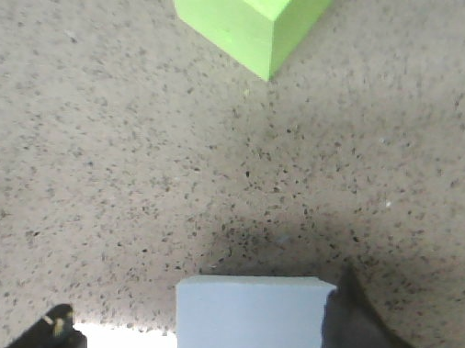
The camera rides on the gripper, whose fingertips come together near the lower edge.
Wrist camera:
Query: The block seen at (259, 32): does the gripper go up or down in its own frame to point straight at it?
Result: up
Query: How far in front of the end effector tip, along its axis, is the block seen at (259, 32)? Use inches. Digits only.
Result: 4.2
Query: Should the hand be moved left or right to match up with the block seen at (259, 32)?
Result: right
